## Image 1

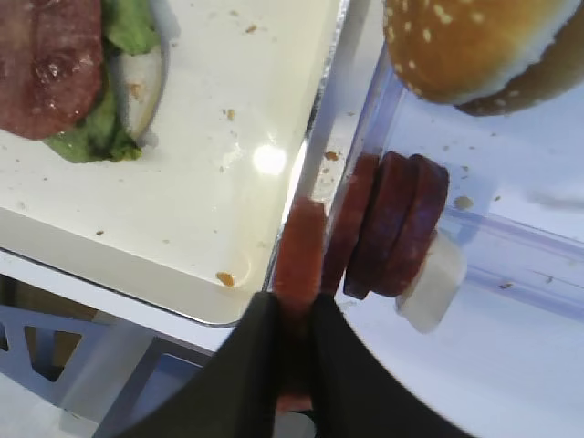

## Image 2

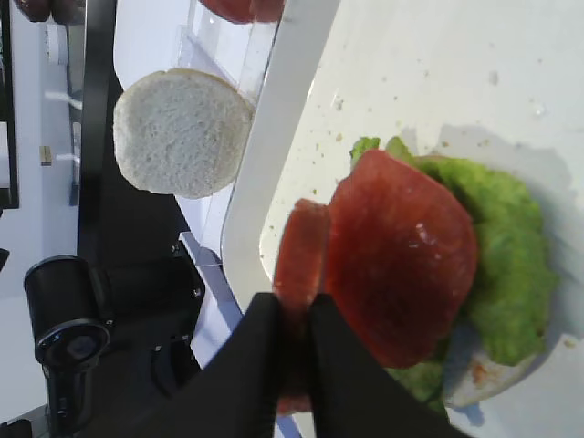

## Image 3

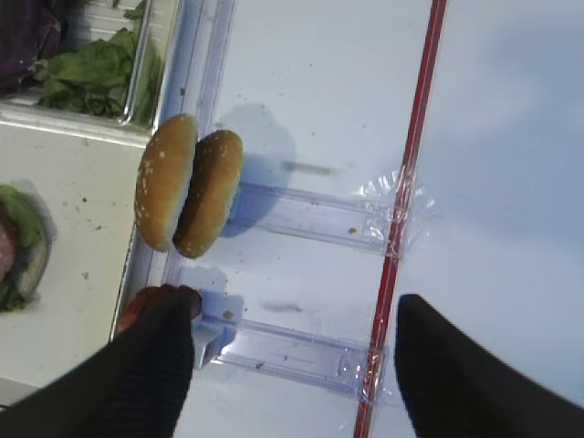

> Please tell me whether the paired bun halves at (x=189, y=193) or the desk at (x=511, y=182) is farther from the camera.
The desk
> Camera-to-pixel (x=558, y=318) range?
Roughly 12.5 inches
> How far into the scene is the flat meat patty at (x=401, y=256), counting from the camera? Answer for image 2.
Roughly 5.5 inches
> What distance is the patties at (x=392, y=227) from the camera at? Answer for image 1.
Roughly 6.3 inches
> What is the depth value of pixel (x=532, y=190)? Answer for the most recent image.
Roughly 12.8 inches
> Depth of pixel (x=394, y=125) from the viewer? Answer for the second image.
Roughly 7.5 inches
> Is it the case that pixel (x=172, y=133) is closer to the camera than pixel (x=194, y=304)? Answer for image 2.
Yes
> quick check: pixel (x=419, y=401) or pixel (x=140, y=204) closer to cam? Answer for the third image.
Pixel (x=419, y=401)
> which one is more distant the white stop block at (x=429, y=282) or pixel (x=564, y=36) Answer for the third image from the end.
The white stop block at (x=429, y=282)
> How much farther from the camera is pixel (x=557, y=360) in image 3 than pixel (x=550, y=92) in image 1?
7.6 inches
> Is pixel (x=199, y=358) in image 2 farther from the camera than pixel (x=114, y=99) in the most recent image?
Yes
